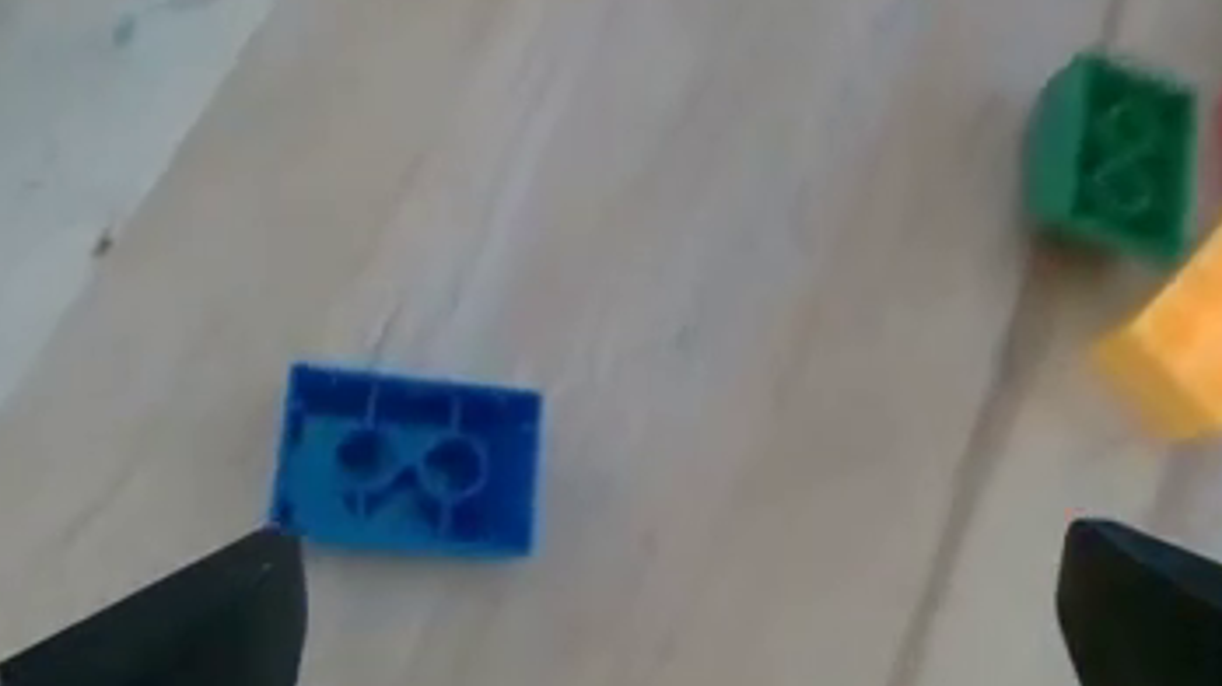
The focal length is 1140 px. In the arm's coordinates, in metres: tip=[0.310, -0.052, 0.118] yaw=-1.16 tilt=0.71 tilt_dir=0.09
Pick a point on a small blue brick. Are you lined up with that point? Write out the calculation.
Small blue brick: at (407, 453)
Spot straight below the gripper: (462, 652)
Gap right in the picture ≈ -0.014 m
Gap up in the picture ≈ 0.035 m
Picture right, in the arm's axes = (cos(yaw), sin(yaw)) = (cos(-1.16), sin(-1.16)) = (0.399, -0.917)
Picture up, in the arm's axes = (-sin(yaw), cos(yaw)) = (0.917, 0.399)
Move = gap right × picture right + gap up × picture up = -0.014 × (0.399, -0.917) + 0.035 × (0.917, 0.399) = (0.027, 0.027) m
Target = tip + move = (0.310, -0.052) + (0.027, 0.027) = (0.337, -0.025) m
Distance to move = √(0.027² + 0.027²) = 0.038 m
Lined up (within 0.02 m)? 0.038 ≥ 0.02, so no
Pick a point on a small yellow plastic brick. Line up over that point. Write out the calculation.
Small yellow plastic brick: at (1195, 355)
Spot straight below the gripper: (462, 652)
Gap right in the picture ≈ 0.161 m
Gap up in the picture ≈ 0.065 m
Picture right, in the arm's axes = (cos(yaw), sin(yaw)) = (cos(-1.16), sin(-1.16)) = (0.399, -0.917)
Picture up, in the arm's axes = (-sin(yaw), cos(yaw)) = (0.917, 0.399)
Move = gap right × picture right + gap up × picture up = 0.161 × (0.399, -0.917) + 0.065 × (0.917, 0.399) = (0.124, -0.122) m
Target = tip + move = (0.310, -0.052) + (0.124, -0.122) = (0.434, -0.174) m
Distance to move = √(0.124² + (-0.122)²) = 0.174 m
Lined up already (within 0.02 m)? 0.174 ≥ 0.02, so no
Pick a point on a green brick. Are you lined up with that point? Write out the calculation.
Green brick: at (1115, 113)
Spot straight below the gripper: (462, 652)
Gap right in the picture ≈ 0.148 m
Gap up in the picture ≈ 0.124 m
Picture right, in the arm's axes = (cos(yaw), sin(yaw)) = (cos(-1.16), sin(-1.16)) = (0.399, -0.917)
Picture up, in the arm's axes = (-sin(yaw), cos(yaw)) = (0.917, 0.399)
Move = gap right × picture right + gap up × picture up = 0.148 × (0.399, -0.917) + 0.124 × (0.917, 0.399) = (0.173, -0.086) m
Target = tip + move = (0.310, -0.052) + (0.173, -0.086) = (0.483, -0.138) m
Distance to move = √(0.173² + (-0.086)²) = 0.193 m
Lined up (within 0.02 m)? 0.193 ≥ 0.02, so no
